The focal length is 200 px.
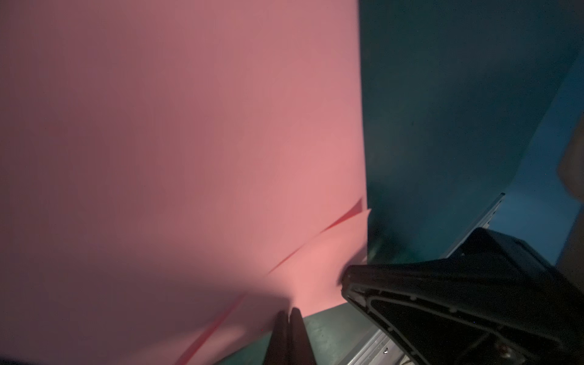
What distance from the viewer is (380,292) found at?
0.360 feet

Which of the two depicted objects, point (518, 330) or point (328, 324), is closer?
point (518, 330)

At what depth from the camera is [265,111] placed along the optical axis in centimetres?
4.6

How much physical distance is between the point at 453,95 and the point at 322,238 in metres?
0.098

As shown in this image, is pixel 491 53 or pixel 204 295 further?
pixel 491 53

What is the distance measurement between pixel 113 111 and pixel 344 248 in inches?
3.92

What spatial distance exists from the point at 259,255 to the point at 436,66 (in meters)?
0.101

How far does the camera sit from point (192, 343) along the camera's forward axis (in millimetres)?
69

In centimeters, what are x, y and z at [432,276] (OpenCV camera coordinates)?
(7.7, 4.2, 10.9)

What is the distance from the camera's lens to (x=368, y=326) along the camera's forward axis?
205mm

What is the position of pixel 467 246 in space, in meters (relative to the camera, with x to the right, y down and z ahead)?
(0.119, 0.034, 0.136)

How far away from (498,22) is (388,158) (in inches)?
3.46

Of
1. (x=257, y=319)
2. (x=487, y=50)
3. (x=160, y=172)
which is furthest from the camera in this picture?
(x=487, y=50)

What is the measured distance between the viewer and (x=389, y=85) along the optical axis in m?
0.071

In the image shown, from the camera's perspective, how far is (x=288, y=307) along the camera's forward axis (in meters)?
0.097

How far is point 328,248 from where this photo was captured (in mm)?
96

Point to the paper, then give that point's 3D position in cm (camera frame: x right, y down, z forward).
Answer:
(189, 142), at (-2.1, -1.0, 4.2)

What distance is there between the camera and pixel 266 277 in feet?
0.250
